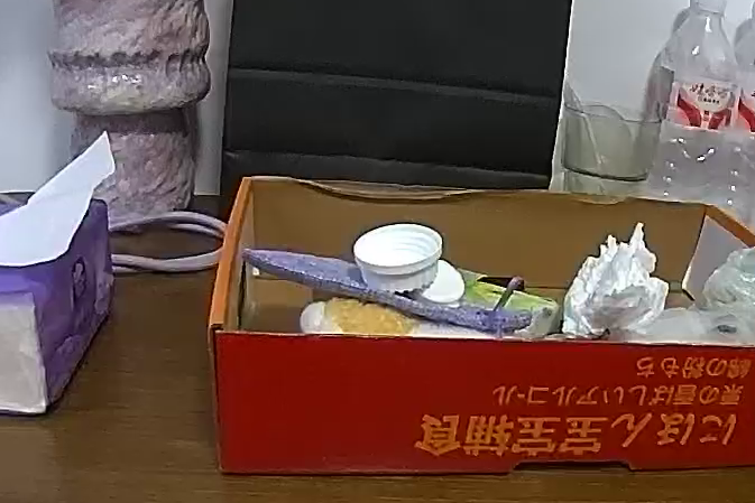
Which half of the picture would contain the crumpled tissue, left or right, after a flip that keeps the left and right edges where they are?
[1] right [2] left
1
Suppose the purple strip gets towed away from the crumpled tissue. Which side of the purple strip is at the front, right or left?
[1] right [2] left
2
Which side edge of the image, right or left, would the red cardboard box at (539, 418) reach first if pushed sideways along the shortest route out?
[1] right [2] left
1
